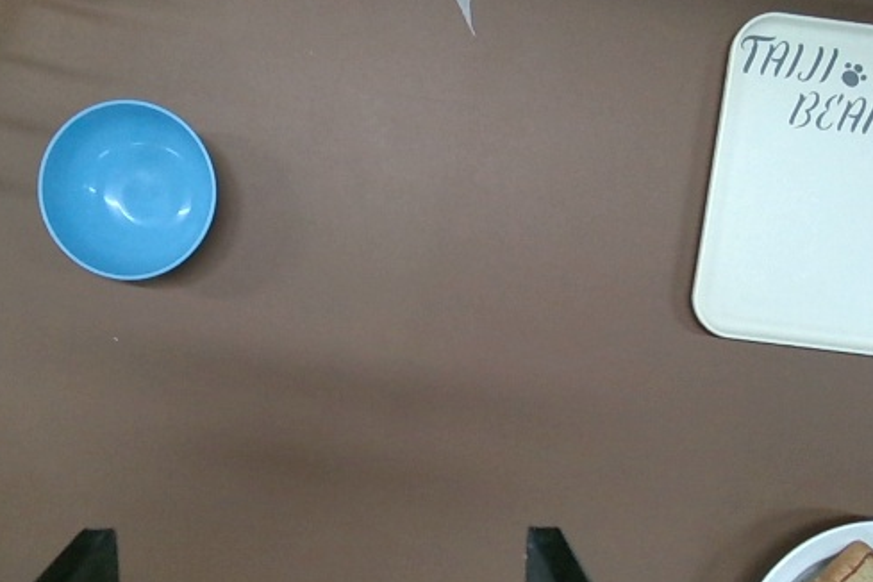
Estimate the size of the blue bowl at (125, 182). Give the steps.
True span ≈ 13.5 cm
Edge pixels: (126, 100), (126, 279)
Span in pixels = 279 − 100 = 179 px
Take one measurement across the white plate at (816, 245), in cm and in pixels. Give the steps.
True span ≈ 26.6 cm
Edge pixels: (810, 347), (849, 23)
Span in pixels = √((849 − 810)² + (347 − 23)²) = 326 px
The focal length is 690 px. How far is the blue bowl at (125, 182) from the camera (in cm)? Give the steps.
Depth = focal length × true span ÷ span in pixels = 690 × 13.5 ÷ 179 = 52.0 cm
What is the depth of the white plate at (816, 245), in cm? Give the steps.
Depth = focal length × true span ÷ span in pixels = 690 × 26.6 ÷ 326 = 56.3 cm
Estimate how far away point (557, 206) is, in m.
0.567
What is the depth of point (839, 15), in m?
0.557
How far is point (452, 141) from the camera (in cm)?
56.4
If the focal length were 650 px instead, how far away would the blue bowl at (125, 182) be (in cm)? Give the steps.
Depth = focal length × true span ÷ span in pixels = 650 × 13.5 ÷ 179 = 49.0 cm
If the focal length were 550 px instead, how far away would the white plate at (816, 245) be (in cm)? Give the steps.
Depth = focal length × true span ÷ span in pixels = 550 × 26.6 ÷ 326 = 44.9 cm
